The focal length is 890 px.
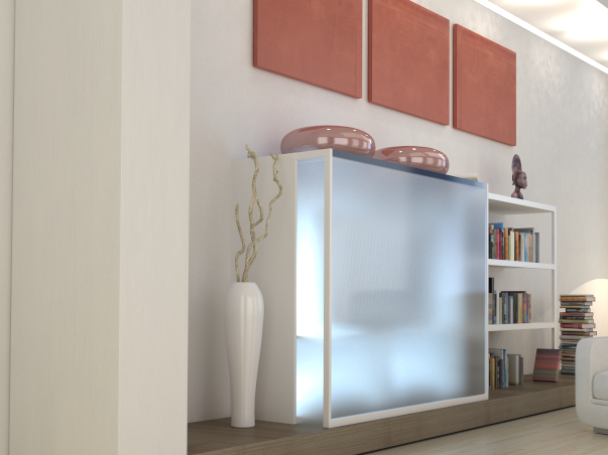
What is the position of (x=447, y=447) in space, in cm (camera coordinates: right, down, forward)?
(78, 120, 478)

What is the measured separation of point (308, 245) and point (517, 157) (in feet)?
10.3

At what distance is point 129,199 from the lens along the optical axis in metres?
3.45

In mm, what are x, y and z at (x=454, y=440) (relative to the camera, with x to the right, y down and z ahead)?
(858, 1217, 5026)

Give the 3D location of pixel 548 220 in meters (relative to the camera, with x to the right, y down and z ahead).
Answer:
(2.22, -0.06, 8.08)

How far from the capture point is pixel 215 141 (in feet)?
15.8

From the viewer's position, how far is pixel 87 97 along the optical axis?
359 cm

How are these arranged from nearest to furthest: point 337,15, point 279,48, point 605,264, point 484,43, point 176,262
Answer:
point 176,262 < point 279,48 < point 337,15 < point 484,43 < point 605,264

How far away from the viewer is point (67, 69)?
3.68 metres

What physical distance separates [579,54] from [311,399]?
18.6 feet

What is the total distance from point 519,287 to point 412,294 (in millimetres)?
2843

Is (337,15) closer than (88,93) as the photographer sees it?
No

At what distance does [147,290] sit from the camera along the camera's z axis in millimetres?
3496

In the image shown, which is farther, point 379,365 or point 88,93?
point 379,365

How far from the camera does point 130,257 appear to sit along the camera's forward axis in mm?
3439

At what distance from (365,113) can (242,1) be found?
1252mm

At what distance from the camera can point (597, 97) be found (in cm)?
911

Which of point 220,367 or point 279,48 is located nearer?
point 220,367

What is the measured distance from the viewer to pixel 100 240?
3.48 metres

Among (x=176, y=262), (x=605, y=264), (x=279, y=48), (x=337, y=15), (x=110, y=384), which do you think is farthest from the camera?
(x=605, y=264)

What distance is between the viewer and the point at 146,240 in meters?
3.51

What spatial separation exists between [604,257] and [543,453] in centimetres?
496

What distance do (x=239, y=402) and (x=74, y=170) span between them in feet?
4.83
